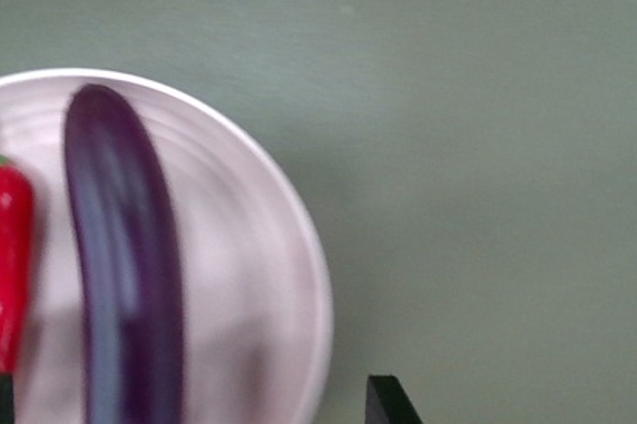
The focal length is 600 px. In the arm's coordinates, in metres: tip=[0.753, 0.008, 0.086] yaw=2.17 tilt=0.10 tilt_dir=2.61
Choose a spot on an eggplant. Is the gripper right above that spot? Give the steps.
Eggplant: pixel (130, 292)
Spot straight below the gripper: (188, 324)
Offset right in the image ≈ -0.020 m
Offset up in the image ≈ 0.016 m
Image right, in the arm's axes = (cos(yaw), sin(yaw)) = (cos(2.17), sin(2.17)) = (-0.564, 0.826)
Image up, in the arm's axes = (-sin(yaw), cos(yaw)) = (-0.826, -0.564)
Move = offset right * image right + offset up * image up = -0.020 * (-0.564, 0.826) + 0.016 * (-0.826, -0.564) = (-0.002, -0.026) m
Goal = tip + move = (0.753, 0.008) + (-0.002, -0.026) = (0.751, -0.018) m
Distance to move = sqrt((-0.002)^2 + (-0.026)^2) = 0.026 m
Lined up (within 0.02 m)? 0.026 >= 0.02, so no
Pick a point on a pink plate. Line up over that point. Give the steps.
Pink plate: pixel (255, 292)
Spot straight below the gripper: (188, 324)
Offset right in the image ≈ 0.028 m
Offset up in the image ≈ 0.002 m
Image right, in the arm's axes = (cos(yaw), sin(yaw)) = (cos(2.17), sin(2.17)) = (-0.564, 0.826)
Image up, in the arm's axes = (-sin(yaw), cos(yaw)) = (-0.826, -0.564)
Move = offset right * image right + offset up * image up = 0.028 * (-0.564, 0.826) + 0.002 * (-0.826, -0.564) = (-0.017, 0.022) m
Goal = tip + move = (0.753, 0.008) + (-0.017, 0.022) = (0.736, 0.030) m
Distance to move = sqrt((-0.017)^2 + 0.022^2) = 0.028 m
Lined up already (within 0.02 m)? 0.028 >= 0.02, so no
